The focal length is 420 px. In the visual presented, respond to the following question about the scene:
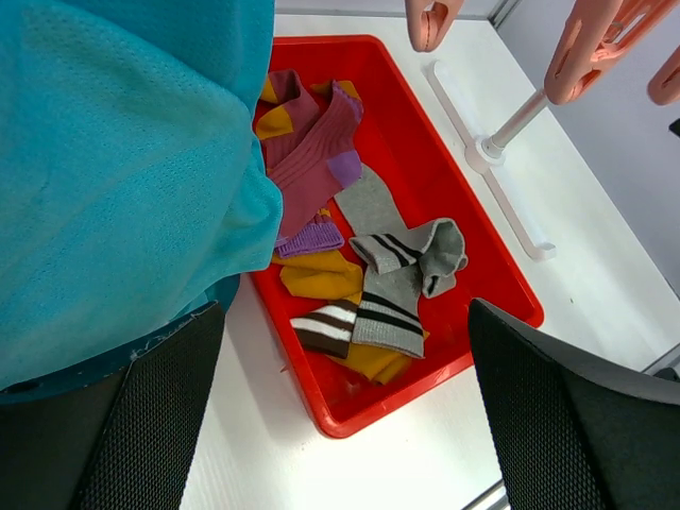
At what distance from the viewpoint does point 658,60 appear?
687mm

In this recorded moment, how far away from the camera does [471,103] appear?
28.19 inches

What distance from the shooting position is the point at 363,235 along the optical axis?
50.8cm

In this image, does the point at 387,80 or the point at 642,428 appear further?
the point at 387,80

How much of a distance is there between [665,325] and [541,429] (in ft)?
2.42

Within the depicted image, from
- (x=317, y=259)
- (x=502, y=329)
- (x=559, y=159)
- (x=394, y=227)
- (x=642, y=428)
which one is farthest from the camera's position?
(x=559, y=159)

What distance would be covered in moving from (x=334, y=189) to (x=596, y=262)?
0.45 m

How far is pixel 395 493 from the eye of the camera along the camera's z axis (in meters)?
0.41

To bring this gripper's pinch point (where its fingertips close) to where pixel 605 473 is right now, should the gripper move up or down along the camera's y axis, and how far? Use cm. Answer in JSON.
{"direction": "down", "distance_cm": 1.8}

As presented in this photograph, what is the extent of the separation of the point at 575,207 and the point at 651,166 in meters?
0.18

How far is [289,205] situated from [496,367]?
1.224 feet

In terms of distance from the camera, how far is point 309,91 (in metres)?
0.57

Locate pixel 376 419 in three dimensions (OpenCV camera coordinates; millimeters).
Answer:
(26, 140, 359)

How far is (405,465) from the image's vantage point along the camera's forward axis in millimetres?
420

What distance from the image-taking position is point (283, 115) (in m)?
0.50

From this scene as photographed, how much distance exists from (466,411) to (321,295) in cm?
21.3

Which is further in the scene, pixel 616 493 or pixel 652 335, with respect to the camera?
pixel 652 335

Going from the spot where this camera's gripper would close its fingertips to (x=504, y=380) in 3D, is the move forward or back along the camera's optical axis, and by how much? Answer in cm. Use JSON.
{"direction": "back", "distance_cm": 3.5}

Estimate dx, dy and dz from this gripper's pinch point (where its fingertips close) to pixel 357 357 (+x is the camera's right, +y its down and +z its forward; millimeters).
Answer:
(13, 84, 277)

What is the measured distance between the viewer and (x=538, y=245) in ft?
1.95

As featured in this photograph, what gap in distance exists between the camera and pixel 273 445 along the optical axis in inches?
15.12

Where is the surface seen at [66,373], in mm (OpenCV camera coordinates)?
(-58, 24, 86)

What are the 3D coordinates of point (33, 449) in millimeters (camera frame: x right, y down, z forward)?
(-46, 29, 61)

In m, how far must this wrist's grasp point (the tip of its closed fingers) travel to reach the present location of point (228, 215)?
0.06

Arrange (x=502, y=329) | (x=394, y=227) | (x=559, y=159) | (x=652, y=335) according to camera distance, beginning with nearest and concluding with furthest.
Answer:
(x=502, y=329) < (x=394, y=227) < (x=652, y=335) < (x=559, y=159)

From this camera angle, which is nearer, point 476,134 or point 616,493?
point 616,493
